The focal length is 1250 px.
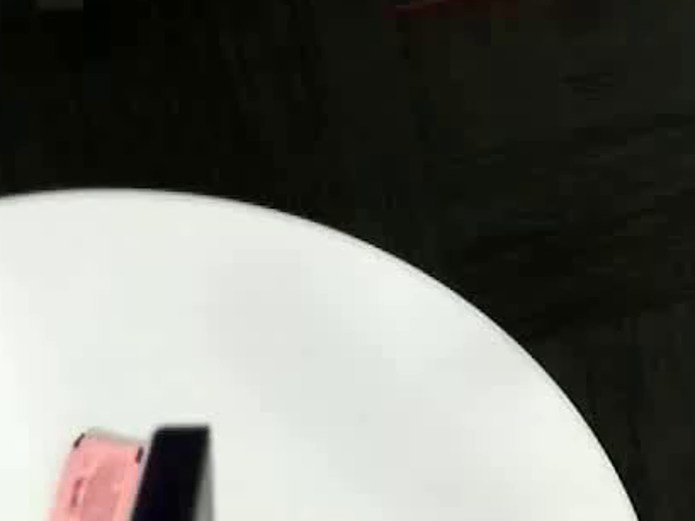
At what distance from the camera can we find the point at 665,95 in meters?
1.428

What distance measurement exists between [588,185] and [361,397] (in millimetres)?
859

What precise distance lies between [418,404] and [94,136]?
73.4 cm

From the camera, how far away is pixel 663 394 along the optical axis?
4.902ft

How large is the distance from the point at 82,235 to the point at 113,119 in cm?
72.7

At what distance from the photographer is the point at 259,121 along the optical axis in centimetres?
131.4

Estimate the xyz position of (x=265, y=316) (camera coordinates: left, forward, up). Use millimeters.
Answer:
(40, 600, -27)

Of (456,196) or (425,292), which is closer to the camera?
(425,292)

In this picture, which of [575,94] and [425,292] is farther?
[575,94]

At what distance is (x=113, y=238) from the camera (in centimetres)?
57.3

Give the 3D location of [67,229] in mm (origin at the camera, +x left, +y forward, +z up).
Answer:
(128, 567, 14)

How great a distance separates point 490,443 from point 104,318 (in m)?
0.211

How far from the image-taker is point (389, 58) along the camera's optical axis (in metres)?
1.338

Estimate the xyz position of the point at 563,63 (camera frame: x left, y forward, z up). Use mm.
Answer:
(-236, 1390, 215)

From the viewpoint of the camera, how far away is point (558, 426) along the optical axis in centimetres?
65.6

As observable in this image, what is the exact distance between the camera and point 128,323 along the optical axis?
0.582 metres

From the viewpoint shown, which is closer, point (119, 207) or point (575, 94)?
point (119, 207)

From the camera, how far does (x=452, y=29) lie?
1351 mm

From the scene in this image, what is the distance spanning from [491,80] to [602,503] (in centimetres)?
77.4

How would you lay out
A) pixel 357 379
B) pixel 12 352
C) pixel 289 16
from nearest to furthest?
pixel 12 352 → pixel 357 379 → pixel 289 16

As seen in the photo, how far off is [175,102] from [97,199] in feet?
2.409

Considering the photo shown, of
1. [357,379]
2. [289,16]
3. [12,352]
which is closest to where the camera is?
[12,352]

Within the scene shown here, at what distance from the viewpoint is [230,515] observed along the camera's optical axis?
611 mm
